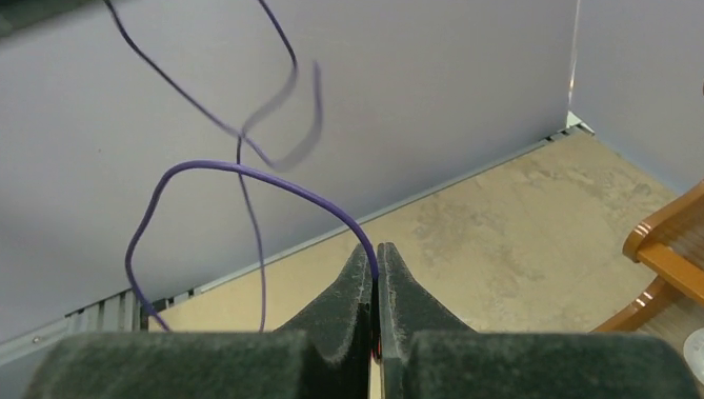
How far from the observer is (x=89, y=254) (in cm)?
61.5

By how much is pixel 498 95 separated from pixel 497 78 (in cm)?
2.9

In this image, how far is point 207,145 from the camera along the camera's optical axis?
57.8cm

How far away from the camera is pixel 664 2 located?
49.7cm

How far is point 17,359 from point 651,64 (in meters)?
0.906

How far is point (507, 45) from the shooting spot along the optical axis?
63.7cm

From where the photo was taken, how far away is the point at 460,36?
603mm

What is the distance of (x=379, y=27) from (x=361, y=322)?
53.2 centimetres

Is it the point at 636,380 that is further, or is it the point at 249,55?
the point at 249,55

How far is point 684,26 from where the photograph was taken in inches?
19.05

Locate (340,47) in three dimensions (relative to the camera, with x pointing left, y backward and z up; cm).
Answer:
(1.3, -55.9, 18.4)

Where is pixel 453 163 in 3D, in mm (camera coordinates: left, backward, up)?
(-164, -730, 58)

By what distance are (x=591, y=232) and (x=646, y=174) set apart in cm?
13.8

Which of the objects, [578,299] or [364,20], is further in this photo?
[364,20]

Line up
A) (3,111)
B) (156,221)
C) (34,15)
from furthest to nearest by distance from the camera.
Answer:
(156,221)
(3,111)
(34,15)

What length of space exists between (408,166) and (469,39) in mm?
203

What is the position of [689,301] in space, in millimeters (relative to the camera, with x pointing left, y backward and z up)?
(-360, -460, -109)

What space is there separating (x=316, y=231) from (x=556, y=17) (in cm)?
47.4

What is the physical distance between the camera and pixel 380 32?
564 millimetres

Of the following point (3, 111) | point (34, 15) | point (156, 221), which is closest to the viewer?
point (34, 15)

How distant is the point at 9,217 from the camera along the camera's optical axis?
0.552 m

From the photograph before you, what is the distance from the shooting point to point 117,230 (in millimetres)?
606

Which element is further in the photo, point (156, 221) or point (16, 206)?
point (156, 221)
